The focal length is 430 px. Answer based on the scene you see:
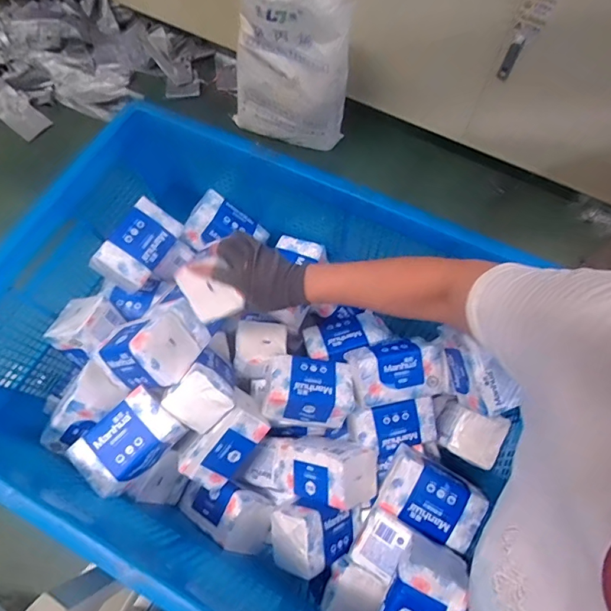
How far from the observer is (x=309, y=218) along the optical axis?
760 millimetres

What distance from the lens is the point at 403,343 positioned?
2.416ft

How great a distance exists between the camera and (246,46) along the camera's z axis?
1613 mm

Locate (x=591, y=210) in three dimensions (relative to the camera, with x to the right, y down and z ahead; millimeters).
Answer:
(1130, -375, 1711)

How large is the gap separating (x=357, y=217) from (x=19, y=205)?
197.5 cm

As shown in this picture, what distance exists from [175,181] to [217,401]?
17.56 inches

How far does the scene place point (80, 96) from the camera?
6.727ft

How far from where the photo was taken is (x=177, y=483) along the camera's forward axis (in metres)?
0.749

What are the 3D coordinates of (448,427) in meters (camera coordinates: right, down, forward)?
(0.247, 0.210, 0.745)

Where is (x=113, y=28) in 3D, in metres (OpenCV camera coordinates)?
(-0.964, -1.391, 2.169)

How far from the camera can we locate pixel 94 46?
2.135 metres

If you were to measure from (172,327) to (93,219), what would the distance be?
246mm

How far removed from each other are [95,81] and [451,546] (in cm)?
235.4

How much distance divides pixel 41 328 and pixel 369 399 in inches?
21.96

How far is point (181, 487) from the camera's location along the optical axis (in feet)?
2.471

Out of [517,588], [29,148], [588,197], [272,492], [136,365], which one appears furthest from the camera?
[29,148]

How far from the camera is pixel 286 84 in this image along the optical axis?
1.682m

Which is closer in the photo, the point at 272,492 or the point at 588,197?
the point at 272,492

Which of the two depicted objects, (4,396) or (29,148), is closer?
(4,396)

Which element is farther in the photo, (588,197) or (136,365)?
(588,197)

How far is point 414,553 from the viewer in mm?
559

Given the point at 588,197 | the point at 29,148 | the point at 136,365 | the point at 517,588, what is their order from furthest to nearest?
the point at 29,148 → the point at 588,197 → the point at 136,365 → the point at 517,588

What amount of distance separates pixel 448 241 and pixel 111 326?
0.558m
